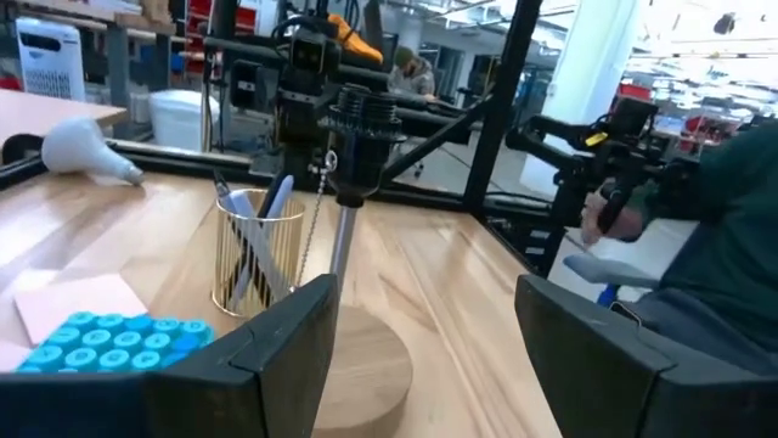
How far away is the metal pole at column 344, row 232 from the hand's fingertips? Use a full sentence. The straight-line distance between the gripper tips and the metal pole at column 344, row 232 is 15.2 cm.
